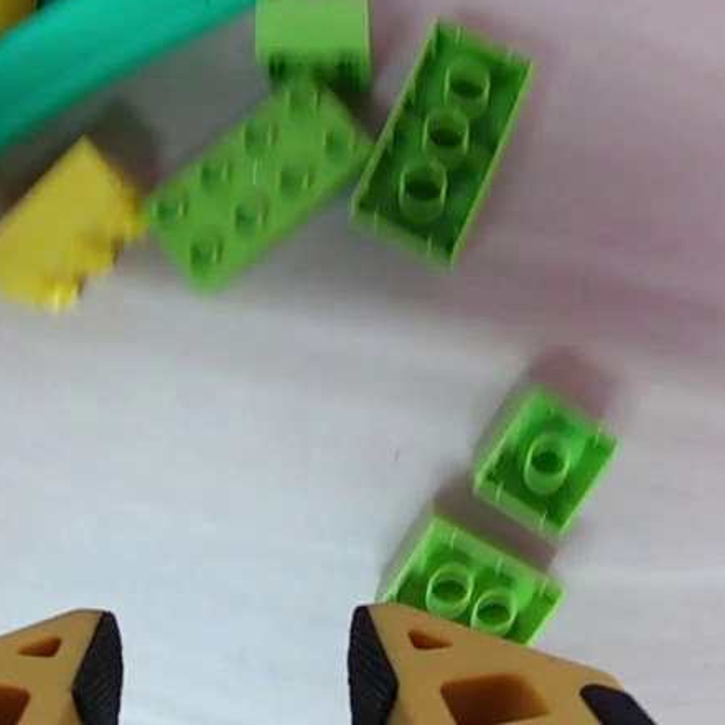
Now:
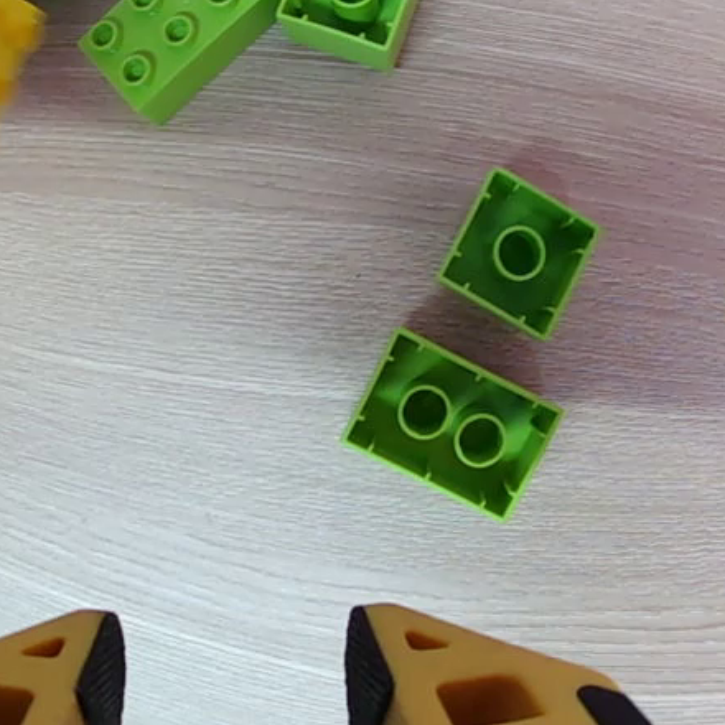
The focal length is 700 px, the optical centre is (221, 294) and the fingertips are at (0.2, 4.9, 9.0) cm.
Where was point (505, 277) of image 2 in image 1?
[533, 480]
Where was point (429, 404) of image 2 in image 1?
[453, 583]
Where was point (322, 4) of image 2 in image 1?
[393, 198]
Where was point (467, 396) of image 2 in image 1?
[487, 578]
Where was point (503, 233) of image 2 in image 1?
[539, 445]
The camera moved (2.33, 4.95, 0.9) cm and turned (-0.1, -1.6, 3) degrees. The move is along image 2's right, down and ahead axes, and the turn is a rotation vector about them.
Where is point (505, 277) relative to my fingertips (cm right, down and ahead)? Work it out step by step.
Match in image 1: (533, 480)
Lens distortion: too large to triangulate
Depth ≈ 15.8 cm
Right of the camera ≈ 6.8 cm
Down from the camera ≈ -0.4 cm
Offset = (right, down, depth) - fingertips = (6.8, -0.4, 15.8) - (0.2, 4.9, 9.0) = (6.6, -5.3, 6.8) cm
Would the fingertips close on that exact spot? no
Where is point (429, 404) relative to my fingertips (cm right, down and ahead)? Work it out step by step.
Match in image 1: (453, 583)
Lens distortion: too large to triangulate
Depth ≈ 16.4 cm
Right of the camera ≈ 5.1 cm
Down from the camera ≈ 2.7 cm
Offset = (right, down, depth) - fingertips = (5.1, 2.7, 16.4) - (0.2, 4.9, 9.0) = (4.9, -2.2, 7.4) cm
Would the fingertips close on that exact spot? no
